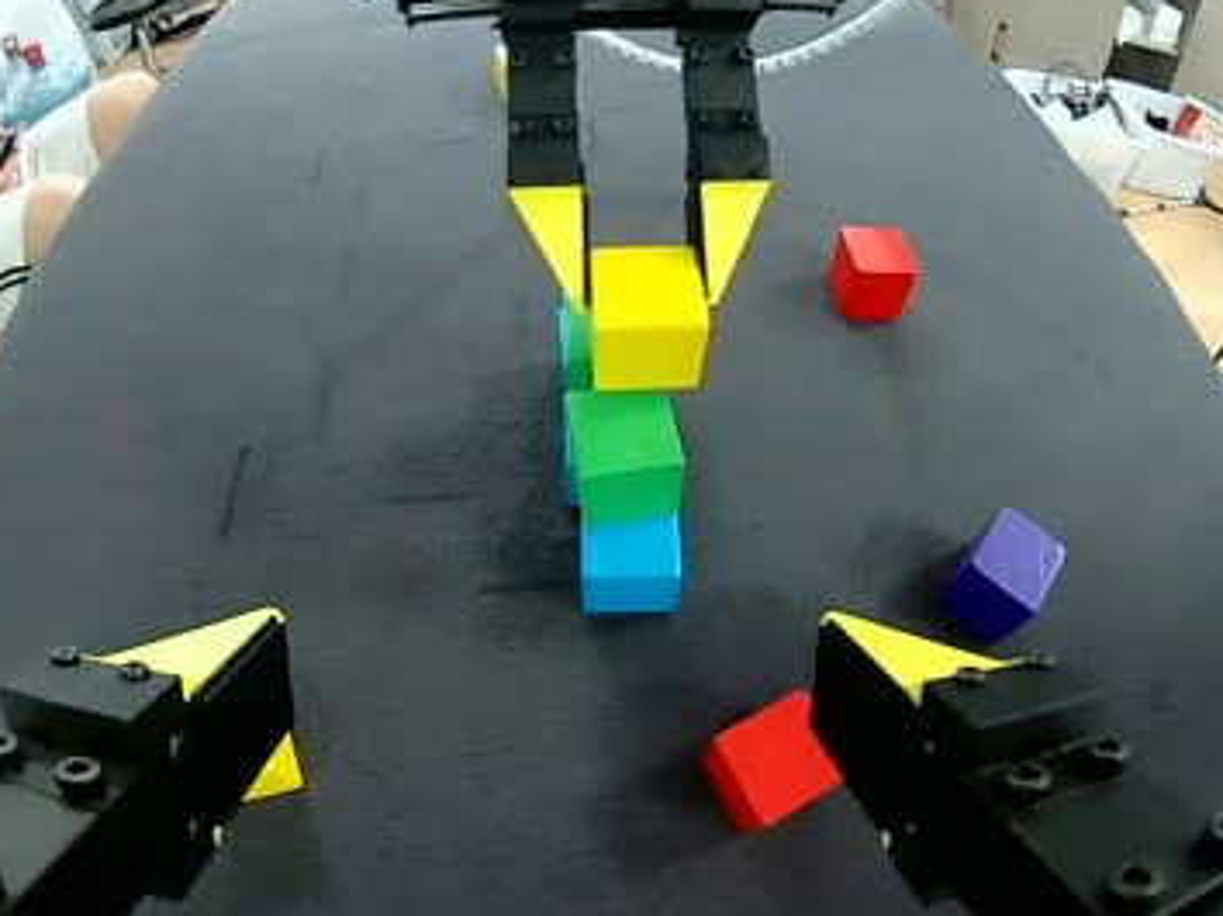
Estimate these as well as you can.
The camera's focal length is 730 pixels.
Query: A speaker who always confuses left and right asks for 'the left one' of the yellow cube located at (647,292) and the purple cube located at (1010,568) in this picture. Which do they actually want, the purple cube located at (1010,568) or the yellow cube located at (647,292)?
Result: the purple cube
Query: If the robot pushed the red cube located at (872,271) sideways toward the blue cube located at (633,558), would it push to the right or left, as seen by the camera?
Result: left
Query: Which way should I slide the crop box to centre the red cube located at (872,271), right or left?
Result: right
